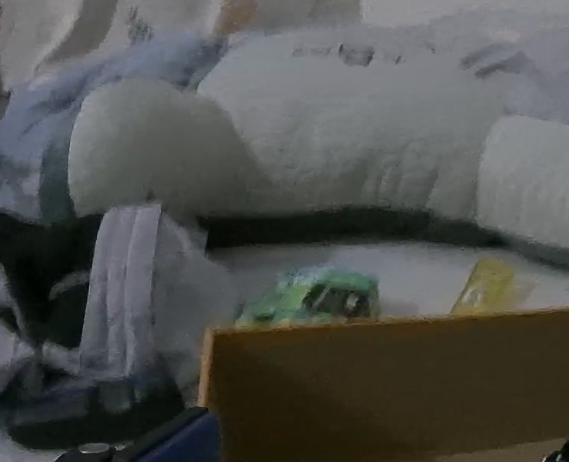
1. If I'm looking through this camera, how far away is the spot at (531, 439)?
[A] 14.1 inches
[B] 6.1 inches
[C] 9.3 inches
A
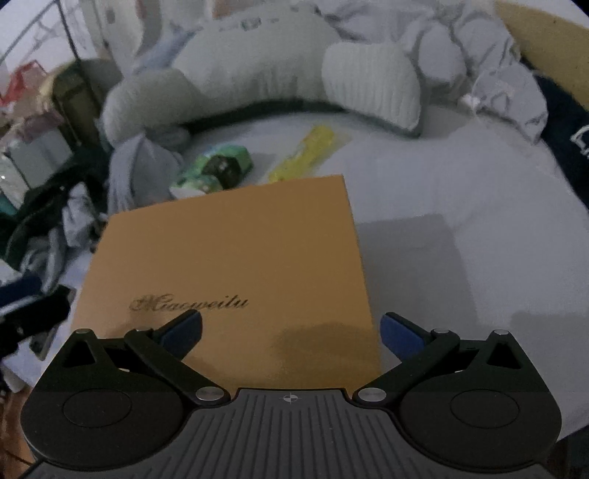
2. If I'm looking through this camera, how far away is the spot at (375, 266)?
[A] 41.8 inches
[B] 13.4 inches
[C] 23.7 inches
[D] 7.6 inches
B
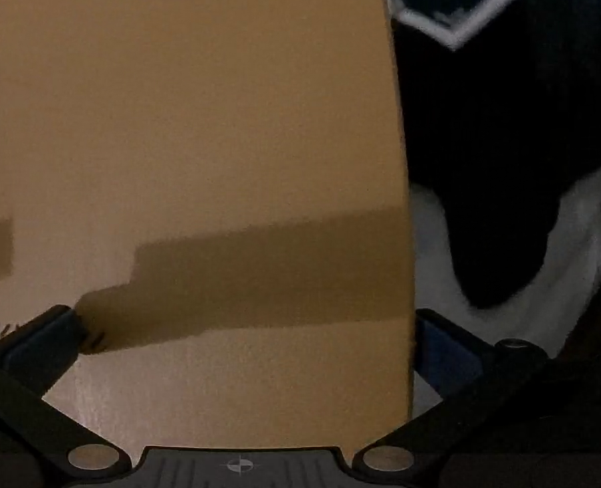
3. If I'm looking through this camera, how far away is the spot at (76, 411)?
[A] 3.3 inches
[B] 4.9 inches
B
